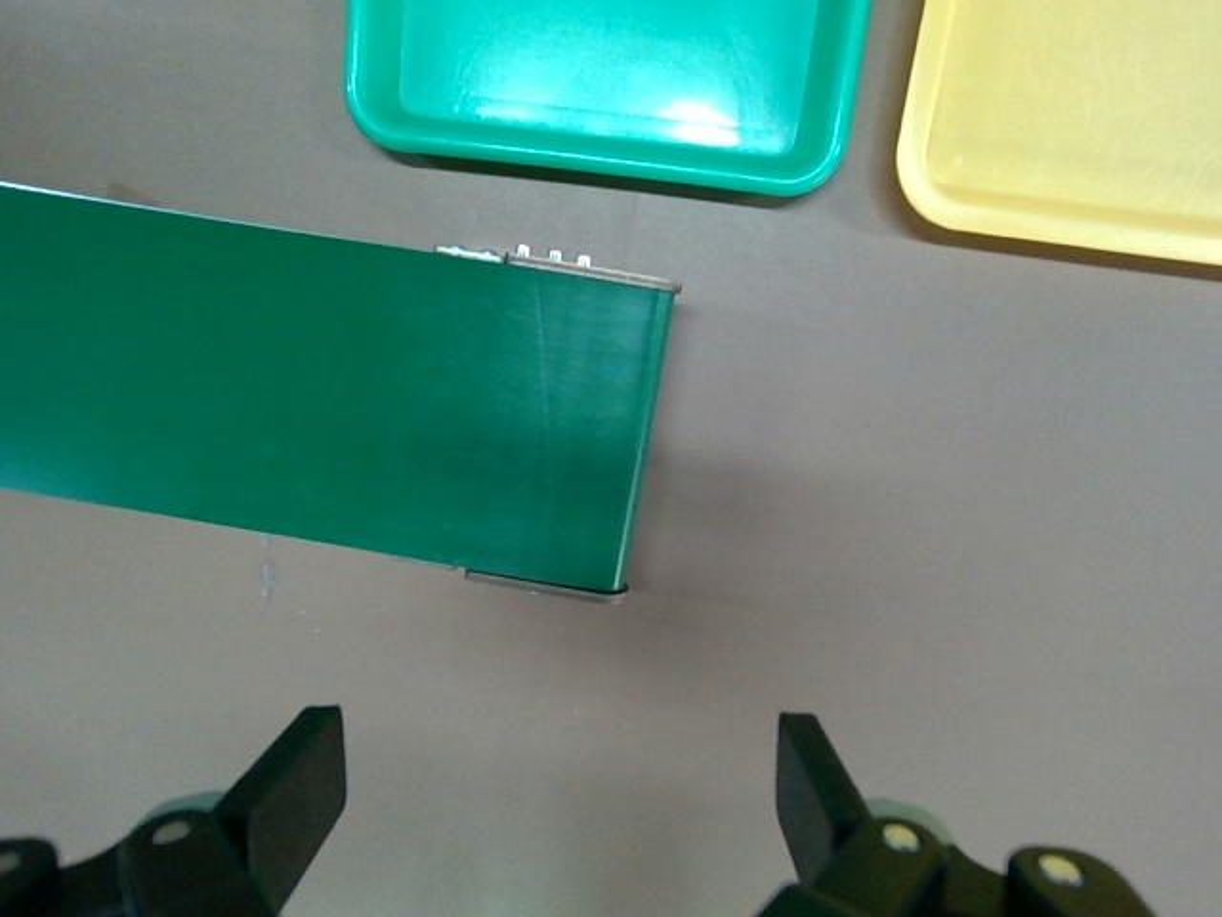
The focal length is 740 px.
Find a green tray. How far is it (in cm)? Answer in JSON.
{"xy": [728, 96], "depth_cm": 38.1}
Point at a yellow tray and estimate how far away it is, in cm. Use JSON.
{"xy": [1062, 123], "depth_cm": 37.5}
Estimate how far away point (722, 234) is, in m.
0.40
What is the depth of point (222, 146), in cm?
40.0
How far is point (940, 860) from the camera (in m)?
0.10
